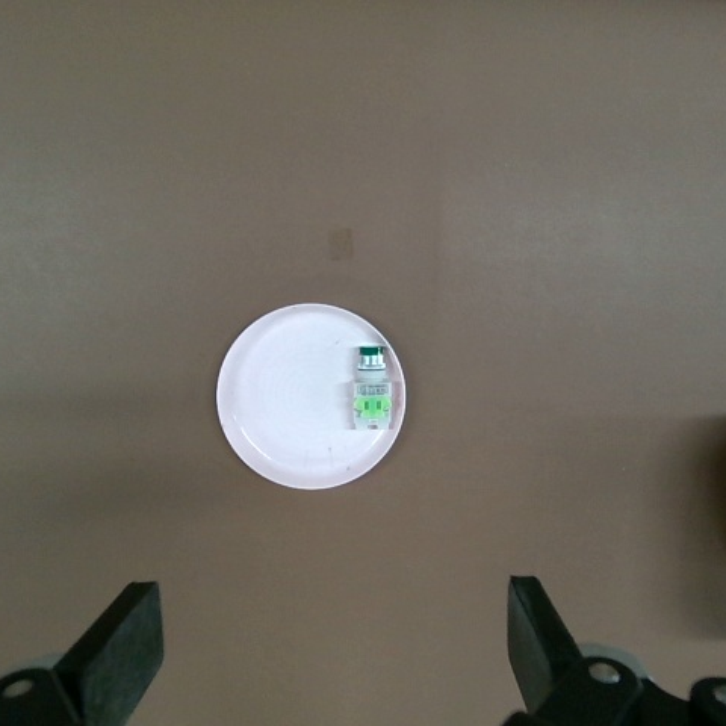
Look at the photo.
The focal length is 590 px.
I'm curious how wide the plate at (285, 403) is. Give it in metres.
I'd put it at 0.186 metres.

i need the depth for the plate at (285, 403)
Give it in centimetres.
58.9 centimetres or so.

